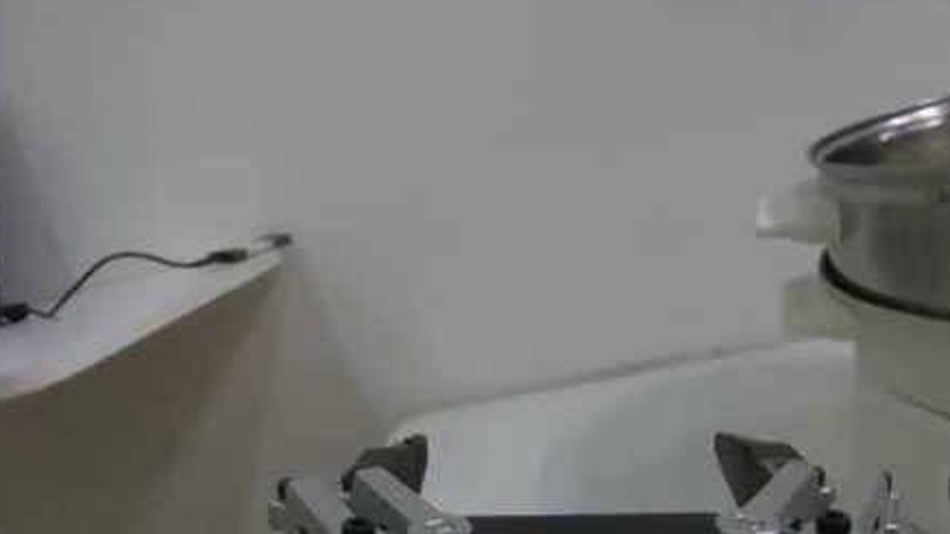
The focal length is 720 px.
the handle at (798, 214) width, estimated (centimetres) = 4.5
